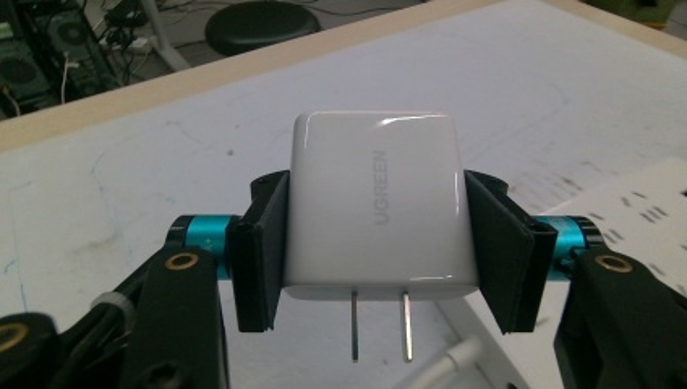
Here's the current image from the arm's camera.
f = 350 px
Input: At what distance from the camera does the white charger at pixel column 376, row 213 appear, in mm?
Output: 75 mm
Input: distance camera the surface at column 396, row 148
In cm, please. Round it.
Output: 8 cm
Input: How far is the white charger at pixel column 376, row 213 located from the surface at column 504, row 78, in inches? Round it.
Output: 14 in
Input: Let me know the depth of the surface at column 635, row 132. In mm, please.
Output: 321 mm
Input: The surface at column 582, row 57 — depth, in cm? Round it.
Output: 41 cm
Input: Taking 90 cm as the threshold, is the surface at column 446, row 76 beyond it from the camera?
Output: Nope
